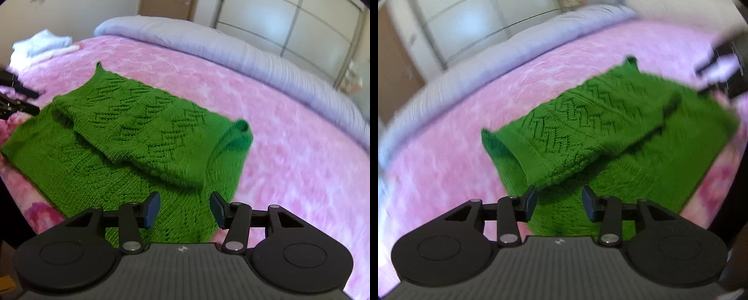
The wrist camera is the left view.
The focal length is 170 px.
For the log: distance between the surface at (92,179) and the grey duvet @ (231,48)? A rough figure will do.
87 cm.
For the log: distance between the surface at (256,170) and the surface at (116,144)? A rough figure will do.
24 cm.
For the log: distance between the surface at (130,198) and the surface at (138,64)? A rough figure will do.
56 cm.
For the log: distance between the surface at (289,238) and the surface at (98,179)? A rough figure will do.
19 cm.
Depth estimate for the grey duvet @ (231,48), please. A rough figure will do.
72 cm.
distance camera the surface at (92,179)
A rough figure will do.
18 cm.
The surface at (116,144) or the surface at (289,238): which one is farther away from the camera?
The surface at (116,144).
